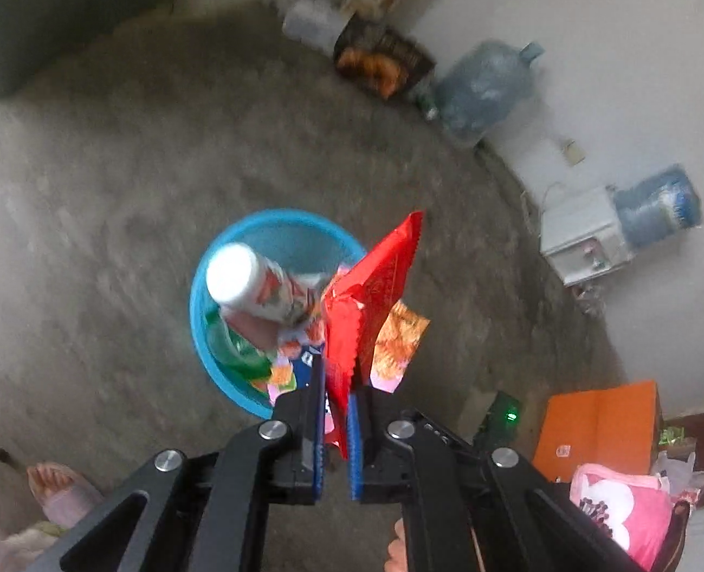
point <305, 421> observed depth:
3.3 inches
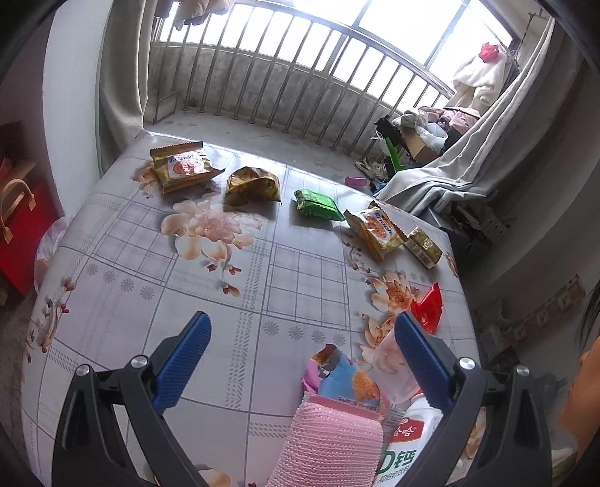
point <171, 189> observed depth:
10.9 inches
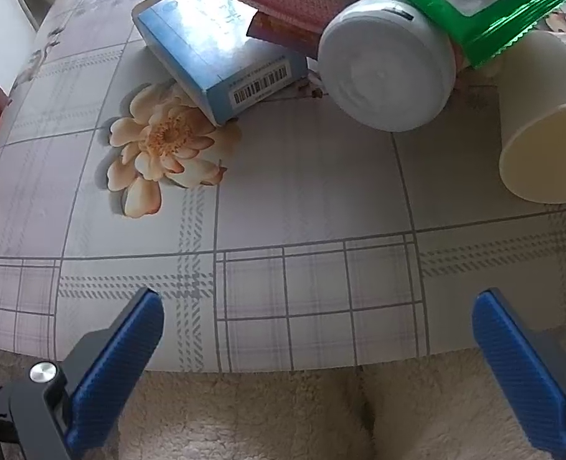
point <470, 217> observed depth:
7.2 inches
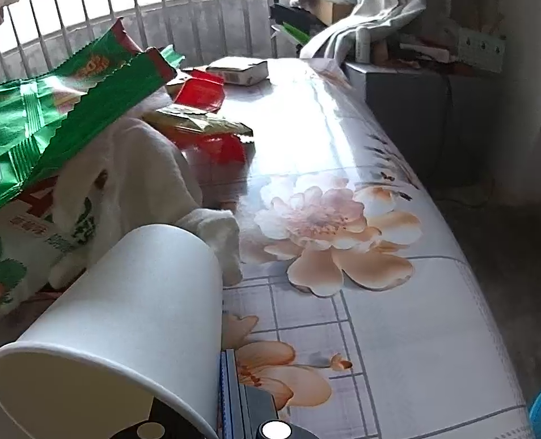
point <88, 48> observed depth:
9.3 inches
